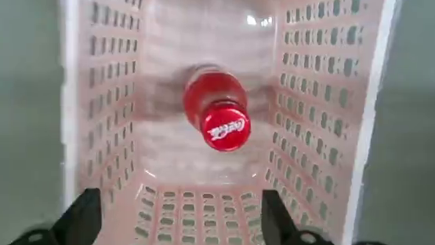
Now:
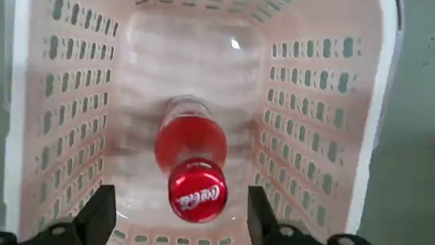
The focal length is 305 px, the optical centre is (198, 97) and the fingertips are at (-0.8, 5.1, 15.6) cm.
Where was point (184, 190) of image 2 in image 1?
[214, 123]
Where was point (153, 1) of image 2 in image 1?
out of view
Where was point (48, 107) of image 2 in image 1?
[92, 64]
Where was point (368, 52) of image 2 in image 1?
[373, 4]
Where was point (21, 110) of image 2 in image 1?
[74, 64]
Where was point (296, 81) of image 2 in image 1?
[309, 41]
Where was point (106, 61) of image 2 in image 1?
[133, 31]
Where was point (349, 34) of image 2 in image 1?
out of view
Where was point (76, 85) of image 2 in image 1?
[112, 49]
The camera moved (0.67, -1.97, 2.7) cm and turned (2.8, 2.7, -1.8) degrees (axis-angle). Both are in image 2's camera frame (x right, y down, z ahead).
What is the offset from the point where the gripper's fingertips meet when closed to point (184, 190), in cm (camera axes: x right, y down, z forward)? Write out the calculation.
In image 1: (214, 123)
Lens distortion: small
Without the rotation = (214, 123) rotated by (-2.8, -2.7, 1.8) degrees = (199, 138)
Shift in y = 138 - 190 = -52 px
Pixels from centre = 138 - 97 = 41 px
Depth = (focal length * move down - pixels from centre * move ahead) / shift = (305 * (-1.97) - 41 * 2.7) / (-52) = (-600.85 - 110.7) / (-52) = -711.55 / (-52) = 13.7 cm
Right of the camera = (x - centre x) * depth / focal length = (184 - 198) * 13.7 / 305 = -0.6 cm
Down from the camera = (y - centre y) * depth / focal length = (190 - 97) * 13.7 / 305 = 4.2 cm
Offset = (right, down, depth) - fingertips = (-0.6, 4.2, 13.7) - (-0.8, 5.1, 15.6) = (0.2, -0.9, -1.9) cm
Between the fingers? maybe
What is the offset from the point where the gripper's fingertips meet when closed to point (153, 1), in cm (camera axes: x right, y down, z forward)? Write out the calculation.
In image 1: out of view, so can't triangulate
Estimated depth ≈ 28.5 cm
Right of the camera = (x - centre x) * depth / focal length = (153 - 198) * 28.5 / 305 = -4.2 cm
Down from the camera = (y - centre y) * depth / focal length = (1 - 97) * 28.5 / 305 = -9.0 cm
Offset = (right, down, depth) - fingertips = (-4.2, -9.0, 28.5) - (-0.8, 5.1, 15.6) = (-3.4, -14.1, 12.9) cm
Between the fingers? no
